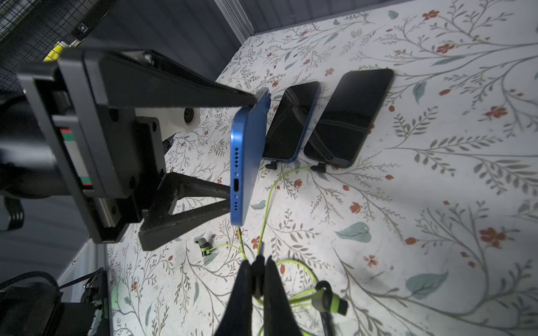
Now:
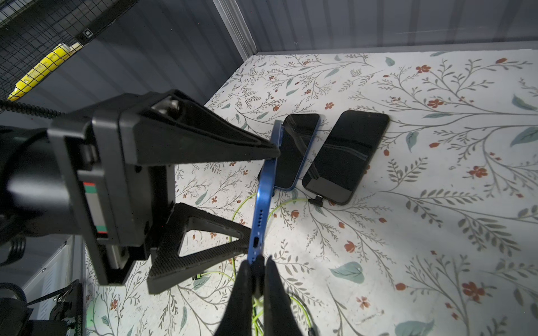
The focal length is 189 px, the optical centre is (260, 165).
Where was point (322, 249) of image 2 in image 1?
[327, 213]
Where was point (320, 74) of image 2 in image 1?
[319, 42]
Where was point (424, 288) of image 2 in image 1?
[437, 240]
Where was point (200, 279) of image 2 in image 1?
[209, 255]
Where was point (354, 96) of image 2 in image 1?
[355, 57]
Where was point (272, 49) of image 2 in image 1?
[269, 27]
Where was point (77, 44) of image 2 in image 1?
[75, 41]
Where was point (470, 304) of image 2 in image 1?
[489, 250]
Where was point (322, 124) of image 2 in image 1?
[323, 91]
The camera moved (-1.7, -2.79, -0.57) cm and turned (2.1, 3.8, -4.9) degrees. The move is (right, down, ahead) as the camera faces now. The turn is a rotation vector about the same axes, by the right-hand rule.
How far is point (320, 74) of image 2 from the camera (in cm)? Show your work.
In image 1: (319, 42)
Lens distortion: small, but non-square pixels can throw off triangulation
Depth by eye ≈ 41.2 cm
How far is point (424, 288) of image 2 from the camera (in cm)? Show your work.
In image 1: (437, 240)
Lens distortion: small, but non-square pixels can throw off triangulation
Depth by eye ≈ 17.1 cm
